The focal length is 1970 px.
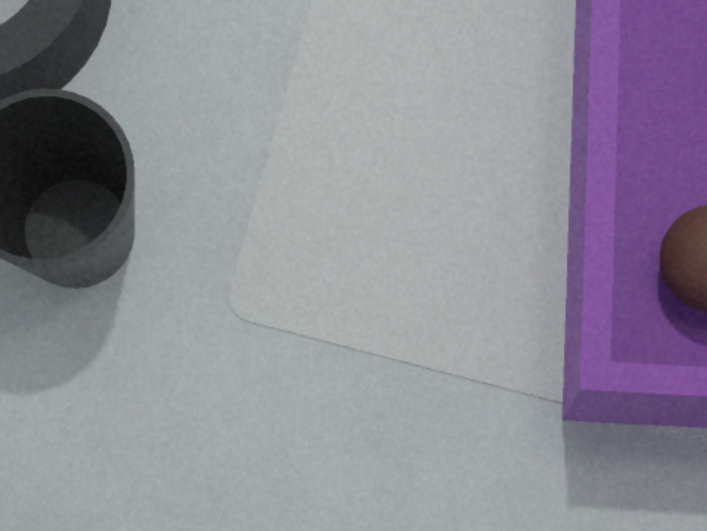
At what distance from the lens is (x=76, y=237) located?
80.4 centimetres

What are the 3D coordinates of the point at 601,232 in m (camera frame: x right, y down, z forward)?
(0.091, -0.012, 0.728)

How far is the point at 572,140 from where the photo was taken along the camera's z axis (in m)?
0.807

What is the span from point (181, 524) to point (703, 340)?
8.67 inches

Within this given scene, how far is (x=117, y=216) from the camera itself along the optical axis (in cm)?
72.3

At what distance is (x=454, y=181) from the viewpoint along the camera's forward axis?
0.810 m

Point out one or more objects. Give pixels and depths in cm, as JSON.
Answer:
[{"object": "cup", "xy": [48, 187], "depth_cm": 80.8}]

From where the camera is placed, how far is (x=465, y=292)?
31.46 inches

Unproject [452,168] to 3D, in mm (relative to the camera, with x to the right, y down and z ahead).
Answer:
(41, -40, 811)

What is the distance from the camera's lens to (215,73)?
82.3cm

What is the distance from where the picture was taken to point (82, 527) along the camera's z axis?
781mm

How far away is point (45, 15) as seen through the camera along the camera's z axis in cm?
77.9
